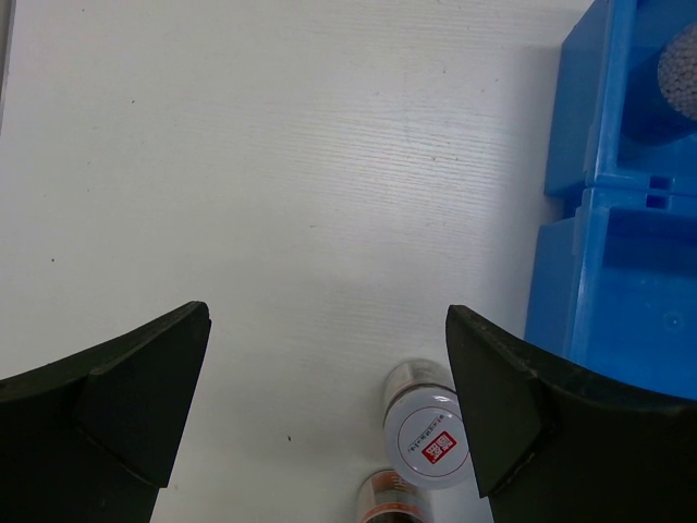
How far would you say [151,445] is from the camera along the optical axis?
10.8 centimetres

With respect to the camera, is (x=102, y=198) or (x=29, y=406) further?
(x=102, y=198)

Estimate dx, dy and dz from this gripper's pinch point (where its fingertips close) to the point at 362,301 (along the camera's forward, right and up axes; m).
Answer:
(0.215, 0.024, -0.013)

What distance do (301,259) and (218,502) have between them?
0.755 ft

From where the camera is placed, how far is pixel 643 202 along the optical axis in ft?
0.78

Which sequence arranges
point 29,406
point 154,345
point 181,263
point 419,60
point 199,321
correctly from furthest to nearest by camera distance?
point 181,263
point 419,60
point 199,321
point 154,345
point 29,406

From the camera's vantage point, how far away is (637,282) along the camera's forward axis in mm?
340

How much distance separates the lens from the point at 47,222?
39.3cm

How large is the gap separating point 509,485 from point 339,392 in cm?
28.4

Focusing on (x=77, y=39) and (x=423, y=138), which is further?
(x=77, y=39)

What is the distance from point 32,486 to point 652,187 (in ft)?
0.95

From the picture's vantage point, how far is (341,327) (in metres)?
0.37

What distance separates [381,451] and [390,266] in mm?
158

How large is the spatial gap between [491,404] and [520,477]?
19mm

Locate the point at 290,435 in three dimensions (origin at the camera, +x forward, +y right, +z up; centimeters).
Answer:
(37.2, -4.4, -14.8)

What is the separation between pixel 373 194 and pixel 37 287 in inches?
12.66

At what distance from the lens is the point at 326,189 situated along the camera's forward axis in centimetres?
36.6

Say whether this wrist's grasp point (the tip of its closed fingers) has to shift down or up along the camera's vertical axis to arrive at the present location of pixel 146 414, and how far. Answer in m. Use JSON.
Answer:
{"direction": "down", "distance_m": 0.020}

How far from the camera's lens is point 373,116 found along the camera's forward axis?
1.184ft

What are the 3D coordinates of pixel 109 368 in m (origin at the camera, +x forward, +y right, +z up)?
(0.089, -0.049, -0.022)

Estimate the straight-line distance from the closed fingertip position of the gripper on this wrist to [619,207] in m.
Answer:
0.19

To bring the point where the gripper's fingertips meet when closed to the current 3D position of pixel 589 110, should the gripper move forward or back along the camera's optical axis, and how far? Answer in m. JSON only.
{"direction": "forward", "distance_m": 0.106}

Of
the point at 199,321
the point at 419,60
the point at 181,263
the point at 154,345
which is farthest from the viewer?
the point at 181,263

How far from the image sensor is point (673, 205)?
9.26 inches

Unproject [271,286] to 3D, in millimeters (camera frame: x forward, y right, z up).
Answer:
(372, -60, -18)

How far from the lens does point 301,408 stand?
37.1 cm

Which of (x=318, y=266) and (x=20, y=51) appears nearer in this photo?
(x=318, y=266)
